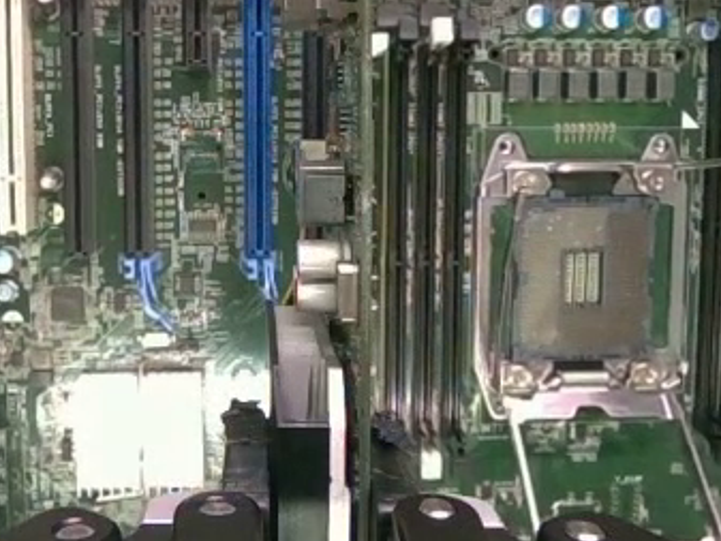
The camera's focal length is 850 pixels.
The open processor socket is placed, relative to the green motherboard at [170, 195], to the right in this shot.
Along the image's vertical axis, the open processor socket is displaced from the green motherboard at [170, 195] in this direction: down.
